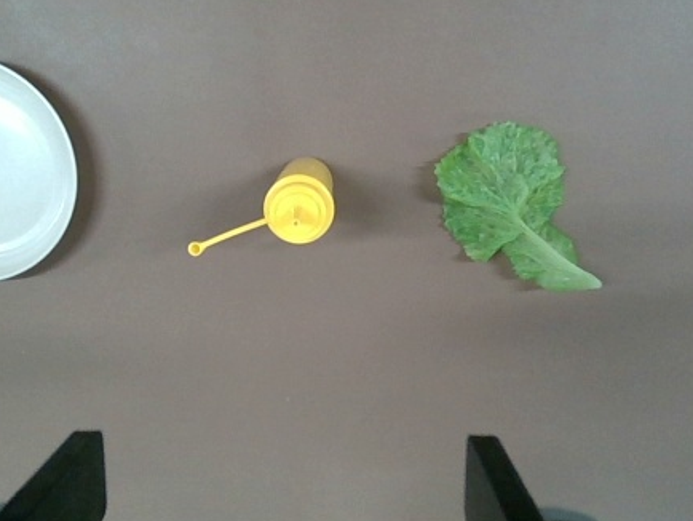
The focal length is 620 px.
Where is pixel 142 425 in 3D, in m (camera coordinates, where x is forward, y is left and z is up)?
(0.610, 0.200, -0.162)

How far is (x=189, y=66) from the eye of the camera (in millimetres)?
526

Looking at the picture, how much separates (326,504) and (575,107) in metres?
0.45

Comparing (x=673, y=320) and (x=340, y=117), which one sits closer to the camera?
(x=340, y=117)

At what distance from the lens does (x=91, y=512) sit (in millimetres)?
145

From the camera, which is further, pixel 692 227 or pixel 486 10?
pixel 692 227

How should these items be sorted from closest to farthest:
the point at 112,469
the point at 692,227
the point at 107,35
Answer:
the point at 107,35, the point at 692,227, the point at 112,469

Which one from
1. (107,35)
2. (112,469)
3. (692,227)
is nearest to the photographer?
(107,35)

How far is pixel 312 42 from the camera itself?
52.2 cm

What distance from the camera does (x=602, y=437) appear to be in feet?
2.03

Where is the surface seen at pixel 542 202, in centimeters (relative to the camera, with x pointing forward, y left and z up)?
(55.0, -17.3, 5.2)

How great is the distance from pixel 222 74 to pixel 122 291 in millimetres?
222

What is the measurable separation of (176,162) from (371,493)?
0.38 m

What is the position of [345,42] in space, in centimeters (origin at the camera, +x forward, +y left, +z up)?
(52.3, 0.1, 18.8)

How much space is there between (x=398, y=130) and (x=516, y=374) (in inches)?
10.22

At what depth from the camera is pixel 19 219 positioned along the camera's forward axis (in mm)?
550

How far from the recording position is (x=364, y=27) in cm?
52.0

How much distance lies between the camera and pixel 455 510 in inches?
25.08

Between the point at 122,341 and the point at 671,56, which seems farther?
the point at 122,341

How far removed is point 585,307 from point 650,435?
0.495ft

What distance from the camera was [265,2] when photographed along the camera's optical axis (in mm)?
513

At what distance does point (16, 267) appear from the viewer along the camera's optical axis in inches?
21.52

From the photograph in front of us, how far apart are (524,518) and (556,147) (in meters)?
0.47
